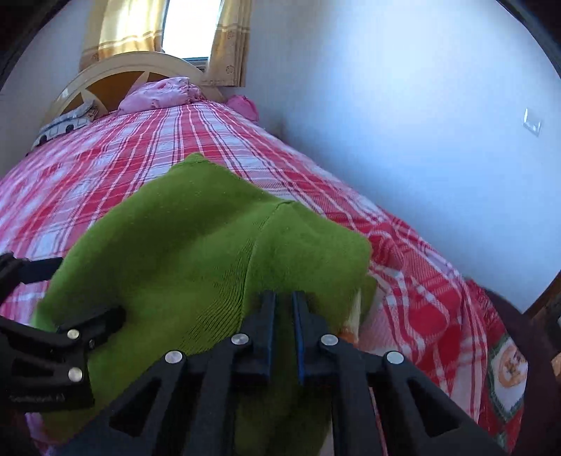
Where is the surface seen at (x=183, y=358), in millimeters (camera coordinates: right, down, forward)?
(-35, 41, 62)

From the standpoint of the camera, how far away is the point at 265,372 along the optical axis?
0.061 m

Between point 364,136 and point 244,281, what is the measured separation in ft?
4.366

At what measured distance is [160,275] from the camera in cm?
11.8

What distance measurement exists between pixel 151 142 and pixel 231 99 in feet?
4.380

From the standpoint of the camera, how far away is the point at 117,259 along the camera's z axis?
0.365 ft

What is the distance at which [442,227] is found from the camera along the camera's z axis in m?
0.822

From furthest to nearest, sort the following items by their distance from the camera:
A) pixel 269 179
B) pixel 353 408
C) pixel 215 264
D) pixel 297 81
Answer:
1. pixel 297 81
2. pixel 269 179
3. pixel 215 264
4. pixel 353 408

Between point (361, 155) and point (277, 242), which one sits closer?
point (277, 242)

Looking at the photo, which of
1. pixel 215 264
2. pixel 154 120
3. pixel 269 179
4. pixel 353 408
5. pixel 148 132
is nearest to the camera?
pixel 353 408

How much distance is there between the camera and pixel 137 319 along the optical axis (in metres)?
0.100

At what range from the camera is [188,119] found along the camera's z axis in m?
0.693

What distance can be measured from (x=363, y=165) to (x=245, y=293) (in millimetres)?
1327

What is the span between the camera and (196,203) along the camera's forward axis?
15.8 centimetres

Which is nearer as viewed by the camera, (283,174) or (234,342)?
(234,342)

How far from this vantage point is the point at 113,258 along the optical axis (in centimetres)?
11.0

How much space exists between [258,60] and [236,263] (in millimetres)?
2097

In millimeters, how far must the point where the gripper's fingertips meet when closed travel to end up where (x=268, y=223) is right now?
55

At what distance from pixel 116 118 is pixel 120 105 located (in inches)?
9.34

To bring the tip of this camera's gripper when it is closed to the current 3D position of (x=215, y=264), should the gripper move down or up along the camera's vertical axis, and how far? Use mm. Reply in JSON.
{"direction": "up", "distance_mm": 22}

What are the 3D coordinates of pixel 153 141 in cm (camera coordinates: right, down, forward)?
(-34.4, -26.6, 45.6)

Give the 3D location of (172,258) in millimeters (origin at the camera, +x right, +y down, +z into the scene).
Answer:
(-71, 12, 127)

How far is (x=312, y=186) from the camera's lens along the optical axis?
34.9 centimetres

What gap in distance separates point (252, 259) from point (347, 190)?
0.306 m

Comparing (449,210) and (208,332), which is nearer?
(208,332)

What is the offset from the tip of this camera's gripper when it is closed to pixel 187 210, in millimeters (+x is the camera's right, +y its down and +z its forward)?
(-73, -59, 22)

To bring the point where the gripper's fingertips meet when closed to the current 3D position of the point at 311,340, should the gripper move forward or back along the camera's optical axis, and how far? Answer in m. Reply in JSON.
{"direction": "back", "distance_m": 0.054}
